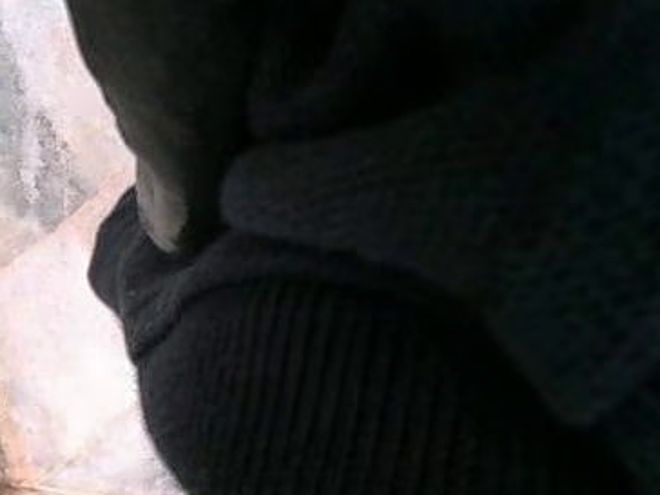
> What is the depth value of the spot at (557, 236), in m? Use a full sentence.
The spot at (557, 236) appears at a camera distance of 0.068 metres.
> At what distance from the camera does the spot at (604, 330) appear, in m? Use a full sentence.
Measured from the camera, the spot at (604, 330) is 0.065 metres away.
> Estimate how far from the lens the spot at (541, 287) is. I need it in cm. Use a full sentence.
The z-distance from the camera to the spot at (541, 287) is 6.7 centimetres.
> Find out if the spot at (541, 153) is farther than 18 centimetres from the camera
nope
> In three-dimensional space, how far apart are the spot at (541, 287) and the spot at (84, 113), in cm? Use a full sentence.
Measured point to point, the spot at (541, 287) and the spot at (84, 113) are 80.0 centimetres apart.
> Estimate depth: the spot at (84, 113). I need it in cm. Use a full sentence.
The estimated depth of the spot at (84, 113) from the camera is 79.6 centimetres.
